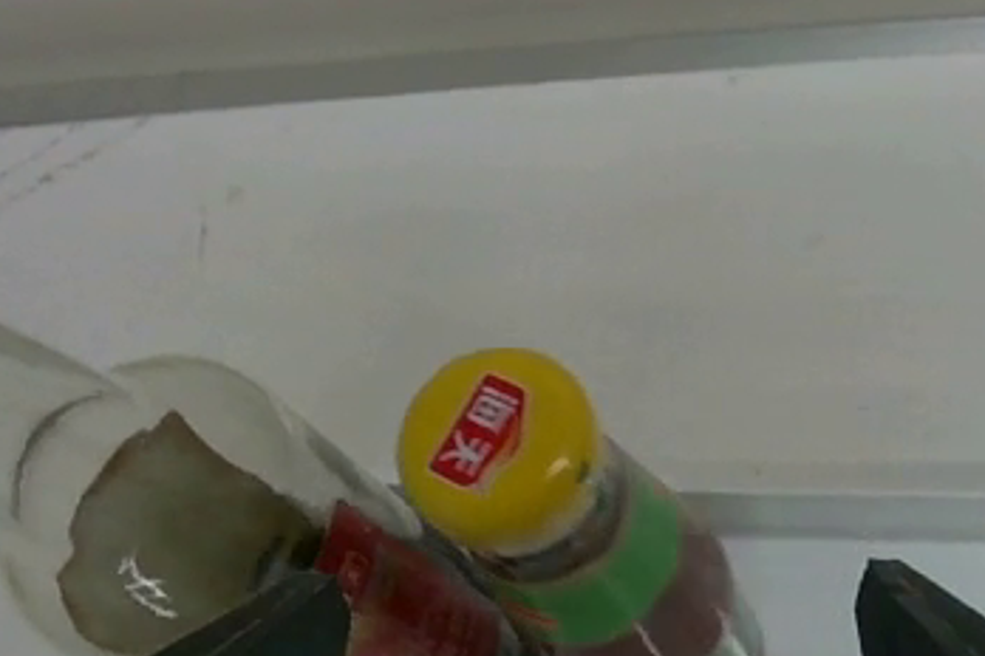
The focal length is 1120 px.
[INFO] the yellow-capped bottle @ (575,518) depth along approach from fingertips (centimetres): 2.6
